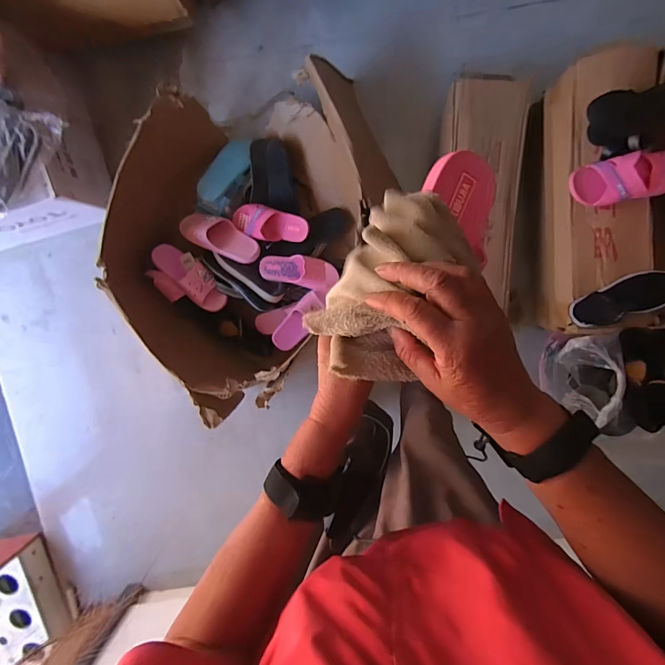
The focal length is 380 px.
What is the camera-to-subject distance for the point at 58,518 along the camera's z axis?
136.7 centimetres

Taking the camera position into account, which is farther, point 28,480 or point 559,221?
point 28,480

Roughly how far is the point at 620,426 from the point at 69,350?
1.64 meters

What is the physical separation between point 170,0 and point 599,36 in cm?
111.4

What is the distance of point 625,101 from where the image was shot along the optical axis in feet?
2.62

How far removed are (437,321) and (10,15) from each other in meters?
1.20

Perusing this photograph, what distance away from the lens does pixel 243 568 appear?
313mm

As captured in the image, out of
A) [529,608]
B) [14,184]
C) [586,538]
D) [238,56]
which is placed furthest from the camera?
[238,56]

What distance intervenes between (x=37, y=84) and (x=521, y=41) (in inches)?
51.94

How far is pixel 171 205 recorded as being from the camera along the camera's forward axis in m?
1.07

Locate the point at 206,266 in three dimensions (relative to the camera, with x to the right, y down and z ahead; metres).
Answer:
(-0.361, -0.194, 1.116)

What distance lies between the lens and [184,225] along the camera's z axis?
112.0 centimetres

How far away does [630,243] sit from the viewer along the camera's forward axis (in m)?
0.88

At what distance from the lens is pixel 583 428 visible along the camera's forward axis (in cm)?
27.9

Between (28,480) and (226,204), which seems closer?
(226,204)

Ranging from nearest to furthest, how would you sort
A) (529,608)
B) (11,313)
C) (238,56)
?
(529,608)
(238,56)
(11,313)

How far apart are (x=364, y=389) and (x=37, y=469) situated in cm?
147.6

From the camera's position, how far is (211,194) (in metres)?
1.09

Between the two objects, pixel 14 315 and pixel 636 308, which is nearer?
pixel 636 308

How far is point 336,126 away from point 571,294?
717mm

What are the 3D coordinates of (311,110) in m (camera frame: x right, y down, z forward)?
(-0.053, -0.580, 0.987)

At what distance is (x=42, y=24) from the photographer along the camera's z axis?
2.936 feet

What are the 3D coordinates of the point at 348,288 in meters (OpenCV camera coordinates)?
(0.014, -0.038, 0.328)
